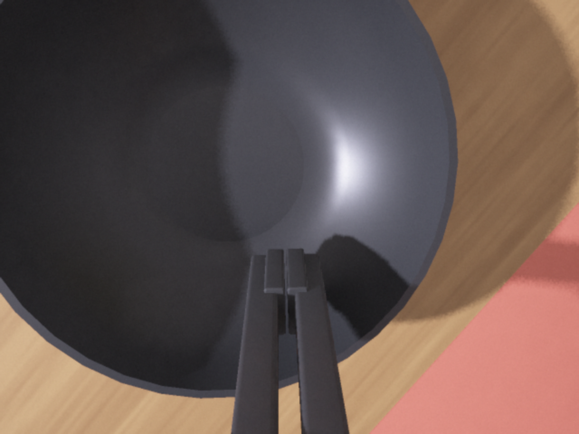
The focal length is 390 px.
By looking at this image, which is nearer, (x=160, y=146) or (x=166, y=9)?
(x=166, y=9)

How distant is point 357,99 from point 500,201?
8.9cm

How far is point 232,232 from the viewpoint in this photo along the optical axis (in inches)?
6.58

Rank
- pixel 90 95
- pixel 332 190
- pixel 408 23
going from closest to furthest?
1. pixel 408 23
2. pixel 90 95
3. pixel 332 190

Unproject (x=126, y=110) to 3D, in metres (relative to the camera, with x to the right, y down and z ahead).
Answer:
(-0.063, -0.041, 0.150)

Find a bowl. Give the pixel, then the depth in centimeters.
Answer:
(214,173), 16.1 centimeters

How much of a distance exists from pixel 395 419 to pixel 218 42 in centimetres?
19.7

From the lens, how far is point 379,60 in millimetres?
134

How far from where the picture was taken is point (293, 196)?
16.7cm

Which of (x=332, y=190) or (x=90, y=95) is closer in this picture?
(x=90, y=95)

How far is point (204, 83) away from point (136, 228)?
6.5cm

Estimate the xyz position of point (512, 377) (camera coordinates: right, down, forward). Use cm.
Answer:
(11.7, 8.4, 20.3)

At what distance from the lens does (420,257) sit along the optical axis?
13.4cm

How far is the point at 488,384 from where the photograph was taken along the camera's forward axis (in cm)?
20.2

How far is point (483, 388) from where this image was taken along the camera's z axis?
0.202 m

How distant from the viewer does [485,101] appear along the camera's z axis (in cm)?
17.3

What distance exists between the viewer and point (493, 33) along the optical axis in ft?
0.549

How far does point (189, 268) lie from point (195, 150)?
0.049m
